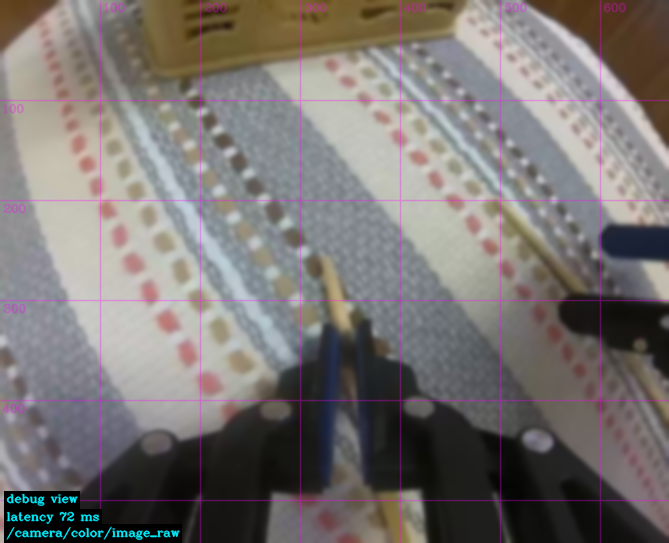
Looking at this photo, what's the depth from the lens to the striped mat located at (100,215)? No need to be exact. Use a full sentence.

The distance between the lens and the striped mat located at (100,215) is 0.13 m.

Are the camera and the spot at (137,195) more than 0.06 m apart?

yep

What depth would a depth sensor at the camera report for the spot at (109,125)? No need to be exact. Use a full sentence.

The spot at (109,125) has a depth from the camera of 0.14 m.

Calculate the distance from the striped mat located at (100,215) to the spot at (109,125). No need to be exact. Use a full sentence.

distance from the striped mat located at (100,215) to the spot at (109,125) is roughly 0.04 m

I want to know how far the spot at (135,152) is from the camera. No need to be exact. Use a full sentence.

The distance from the camera to the spot at (135,152) comes out to 0.14 m.

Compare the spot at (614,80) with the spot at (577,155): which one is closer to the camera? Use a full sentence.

Of the spot at (614,80) and the spot at (577,155), nearest the camera position is the spot at (577,155).

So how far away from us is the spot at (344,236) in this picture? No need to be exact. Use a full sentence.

In camera coordinates, the spot at (344,236) has a depth of 0.15 m.

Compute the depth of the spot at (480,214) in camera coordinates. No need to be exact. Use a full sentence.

From the lens, the spot at (480,214) is about 0.16 m away.

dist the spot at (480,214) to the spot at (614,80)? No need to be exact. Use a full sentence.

Between the spot at (480,214) and the spot at (614,80), the distance is 0.25 m.

